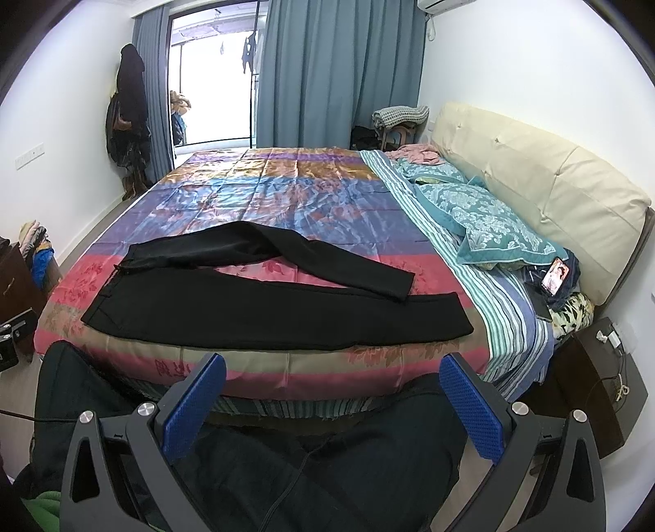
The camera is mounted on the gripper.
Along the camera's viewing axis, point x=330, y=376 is 40.6 cm out.
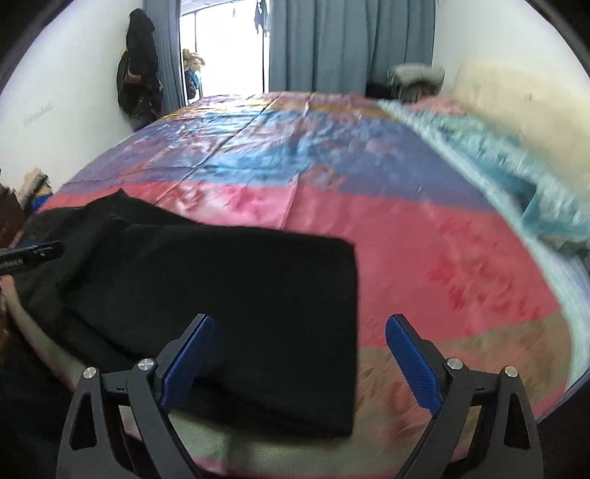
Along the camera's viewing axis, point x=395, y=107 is 108.5 cm out.
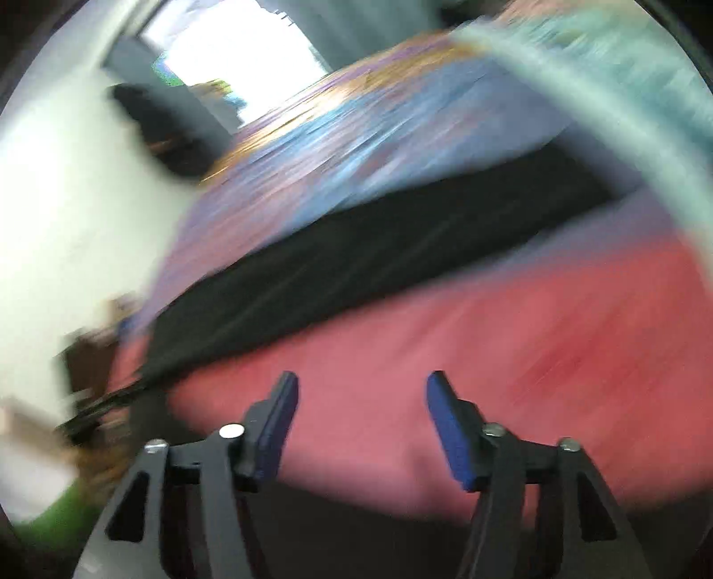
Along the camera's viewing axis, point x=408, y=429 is 16.9 cm out.
